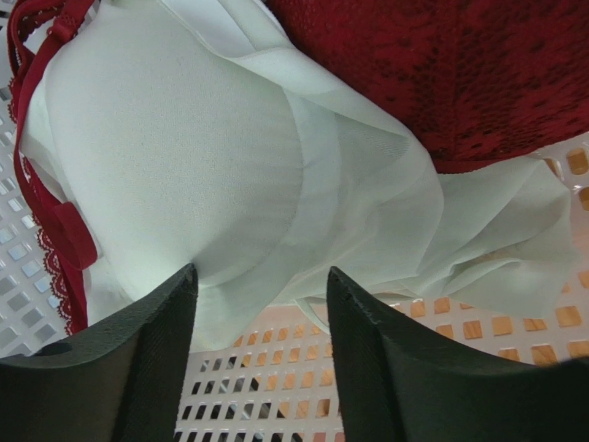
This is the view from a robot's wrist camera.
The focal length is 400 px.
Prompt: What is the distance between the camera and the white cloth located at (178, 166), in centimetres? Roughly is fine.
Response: 14 cm

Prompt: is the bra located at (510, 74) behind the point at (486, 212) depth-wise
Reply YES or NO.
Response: NO

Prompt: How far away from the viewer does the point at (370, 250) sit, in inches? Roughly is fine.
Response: 6 in

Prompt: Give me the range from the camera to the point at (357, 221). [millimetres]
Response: 146 mm

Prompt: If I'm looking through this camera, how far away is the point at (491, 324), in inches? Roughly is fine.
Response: 7 in

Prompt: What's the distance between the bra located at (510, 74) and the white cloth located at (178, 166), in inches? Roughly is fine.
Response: 4 in

